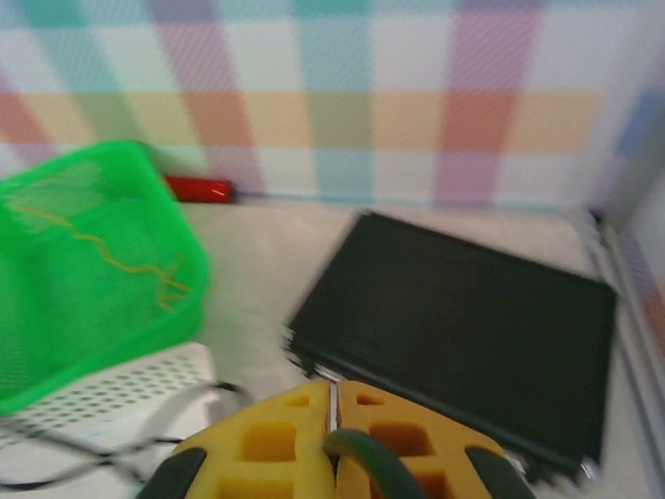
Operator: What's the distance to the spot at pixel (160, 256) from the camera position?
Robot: It's roughly 0.581 metres from the lens.
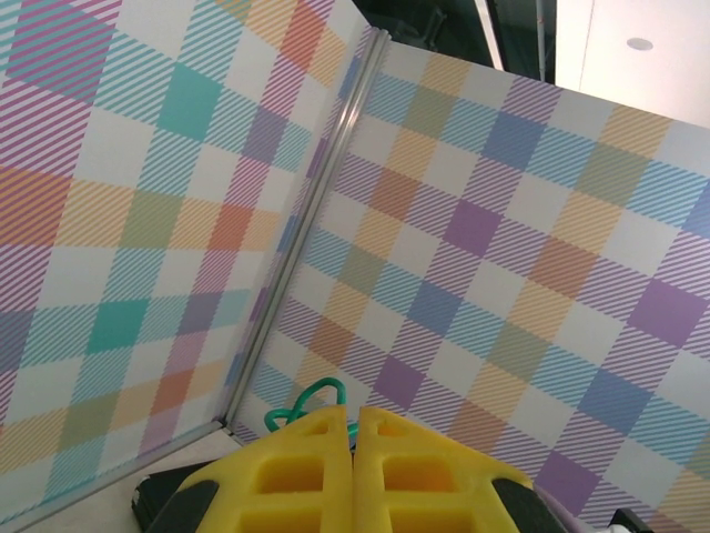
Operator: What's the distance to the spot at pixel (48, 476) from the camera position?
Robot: It's roughly 0.681 metres from the lens.
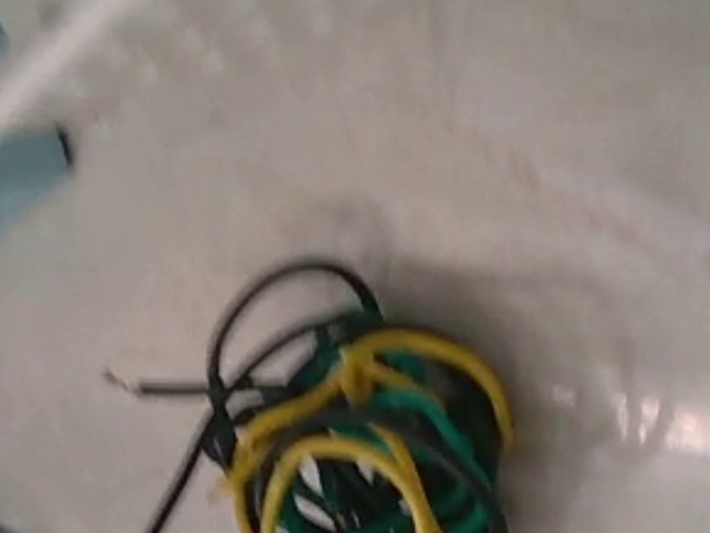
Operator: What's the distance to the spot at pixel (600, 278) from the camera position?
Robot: It's roughly 0.181 metres from the lens.
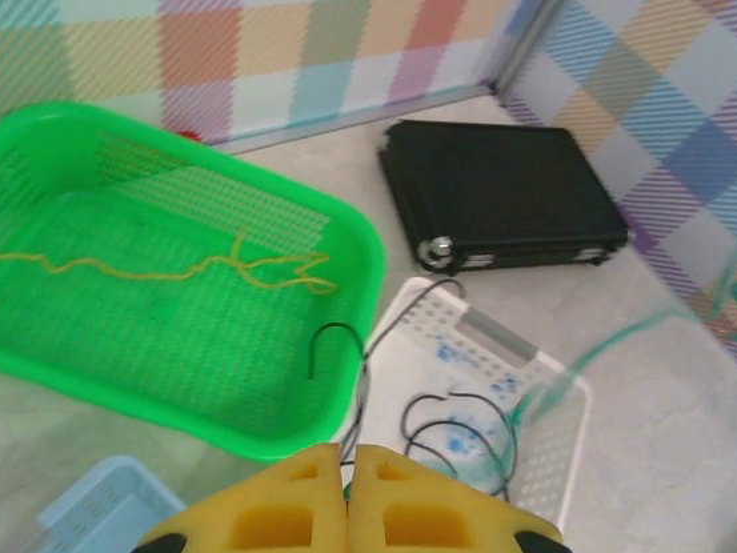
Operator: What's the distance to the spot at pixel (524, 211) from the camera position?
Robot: It's roughly 0.654 metres from the lens.
